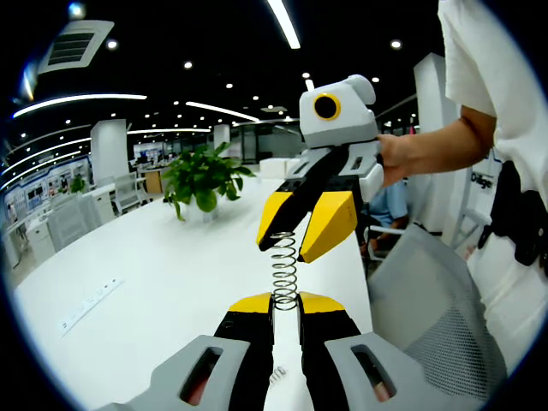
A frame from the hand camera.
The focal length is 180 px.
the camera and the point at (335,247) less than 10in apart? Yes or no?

no

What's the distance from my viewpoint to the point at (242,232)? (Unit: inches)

23.7in

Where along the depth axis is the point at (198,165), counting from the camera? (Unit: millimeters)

589mm

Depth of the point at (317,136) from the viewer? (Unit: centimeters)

17.9cm

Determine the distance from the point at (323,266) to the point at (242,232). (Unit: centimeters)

30.2cm

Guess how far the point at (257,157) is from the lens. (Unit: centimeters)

562.6cm

